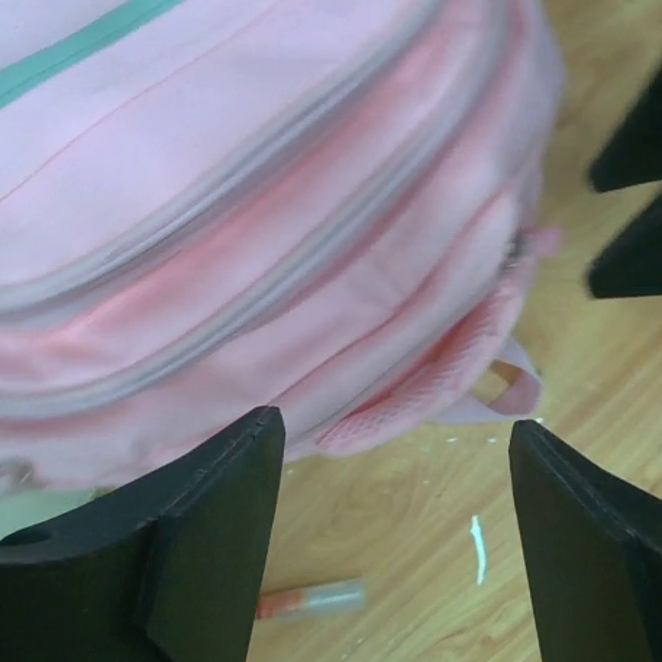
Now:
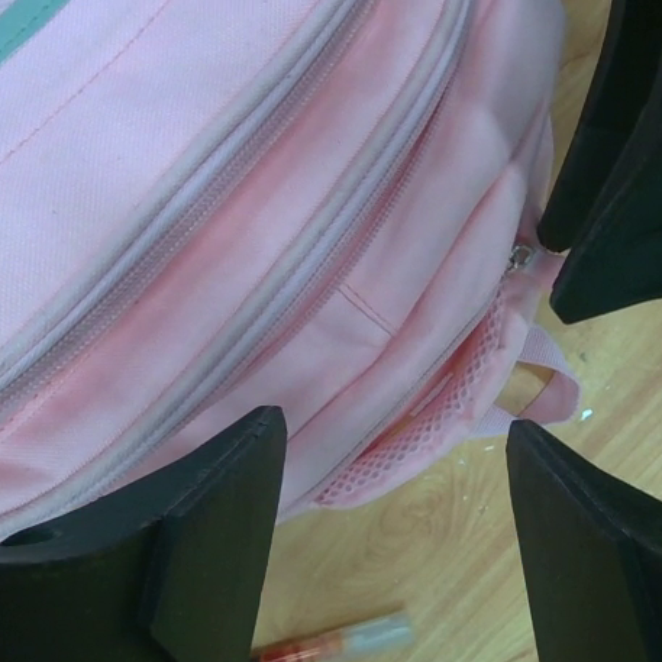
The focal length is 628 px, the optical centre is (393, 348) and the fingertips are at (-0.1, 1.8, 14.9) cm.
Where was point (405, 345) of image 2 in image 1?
[415, 308]
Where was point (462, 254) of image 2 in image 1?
[468, 242]
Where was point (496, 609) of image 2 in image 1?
[441, 586]
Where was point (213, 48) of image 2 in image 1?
[306, 44]
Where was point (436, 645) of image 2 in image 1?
[384, 614]
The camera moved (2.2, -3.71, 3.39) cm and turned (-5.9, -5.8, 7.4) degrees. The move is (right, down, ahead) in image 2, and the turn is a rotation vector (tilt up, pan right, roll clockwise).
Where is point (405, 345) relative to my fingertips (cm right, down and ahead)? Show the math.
Same point in image 1: (415, 308)
Lens distortion: small
Without the rotation = (415, 308) rotated by (5.9, 5.8, -7.4) degrees = (470, 235)
Shift in y = 235 - 345 = -110 px
Pixels from centre = 235 - 348 = -113 px
Depth = (focal length * move down - pixels from centre * move ahead) / shift = (628 * (-3.71) - (-113) * 3.39) / (-110) = (-2329.88 - (-383.07)) / (-110) = -1946.81 / (-110) = 17.7 cm
Right of the camera = (x - centre x) * depth / focal length = (405 - 393) * 17.7 / 628 = 0.3 cm
Down from the camera = (y - centre y) * depth / focal length = (345 - 348) * 17.7 / 628 = -0.1 cm
From the fingertips = (right, down, depth) - fingertips = (0.3, -0.1, 17.7) - (-0.1, 1.8, 14.9) = (0.4, -1.9, 2.8) cm
Between the fingers? no
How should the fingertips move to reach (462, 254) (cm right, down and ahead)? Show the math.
Same point in image 1: (468, 242)
Lens distortion: small
Without the rotation = (468, 242) rotated by (5.9, 5.8, -7.4) degrees = (517, 158)
Shift in y = 158 - 254 = -96 px
Pixels from centre = 158 - 348 = -190 px
Depth = (focal length * move down - pixels from centre * move ahead) / shift = (628 * (-3.71) - (-190) * 3.39) / (-96) = (-2329.88 - (-644.1)) / (-96) = -1685.78 / (-96) = 17.6 cm
Right of the camera = (x - centre x) * depth / focal length = (462 - 393) * 17.6 / 628 = 1.9 cm
Down from the camera = (y - centre y) * depth / focal length = (254 - 348) * 17.6 / 628 = -2.6 cm
From the fingertips = (right, down, depth) - fingertips = (1.9, -2.6, 17.6) - (-0.1, 1.8, 14.9) = (2.0, -4.4, 2.7) cm
Between the fingers? no
